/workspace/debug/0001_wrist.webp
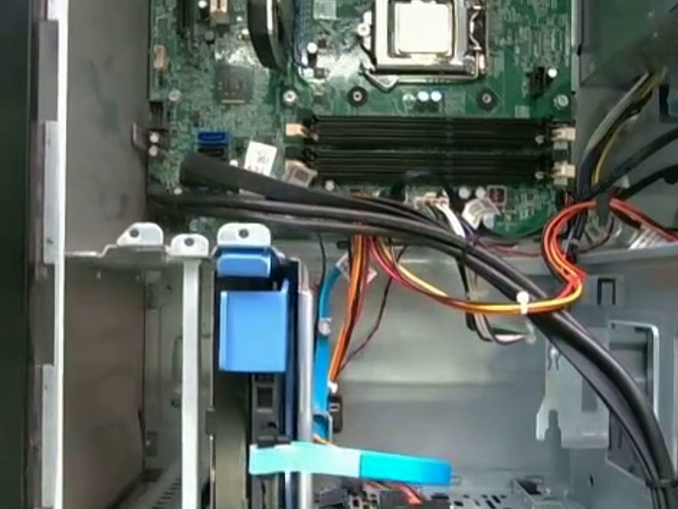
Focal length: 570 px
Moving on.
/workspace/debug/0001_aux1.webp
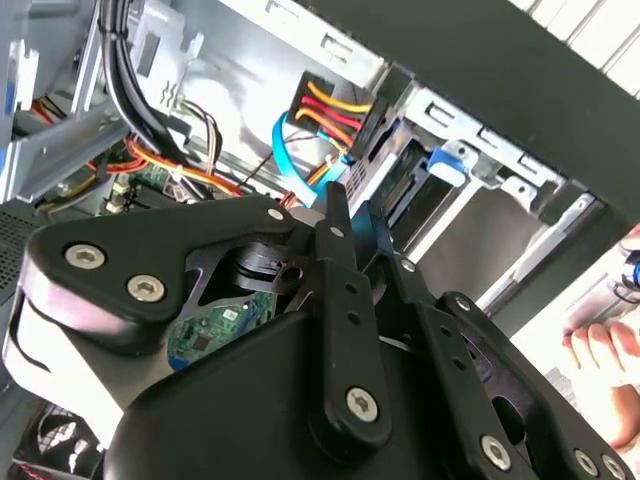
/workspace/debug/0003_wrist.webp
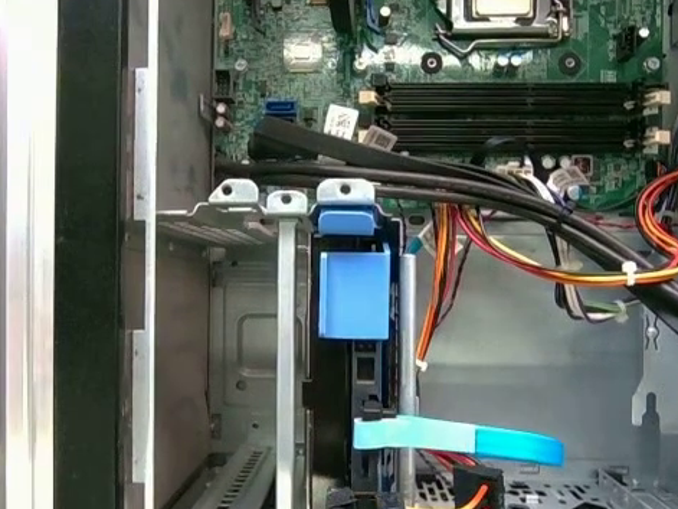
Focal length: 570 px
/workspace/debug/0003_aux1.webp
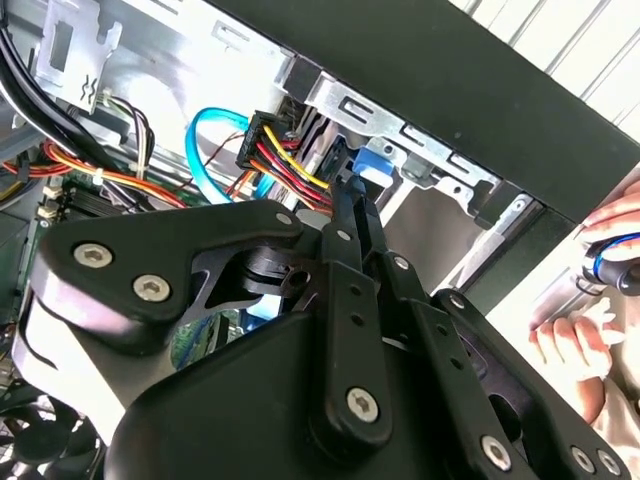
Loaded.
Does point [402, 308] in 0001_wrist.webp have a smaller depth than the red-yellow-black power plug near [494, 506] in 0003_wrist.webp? Nope.
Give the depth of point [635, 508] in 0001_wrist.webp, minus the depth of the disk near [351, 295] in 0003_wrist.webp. 8.9 centimeters.
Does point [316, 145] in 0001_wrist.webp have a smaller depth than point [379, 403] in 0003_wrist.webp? Nope.
